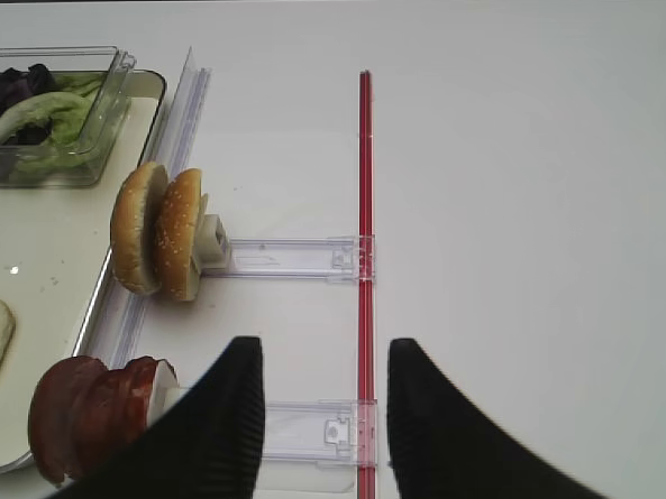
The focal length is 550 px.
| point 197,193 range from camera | 0.349 m |
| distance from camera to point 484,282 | 0.399 m |
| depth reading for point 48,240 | 0.431 m |
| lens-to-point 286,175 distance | 0.466 m |
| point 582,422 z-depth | 0.340 m |
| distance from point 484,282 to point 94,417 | 0.266 m |
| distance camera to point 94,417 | 0.291 m |
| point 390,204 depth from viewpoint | 0.444 m |
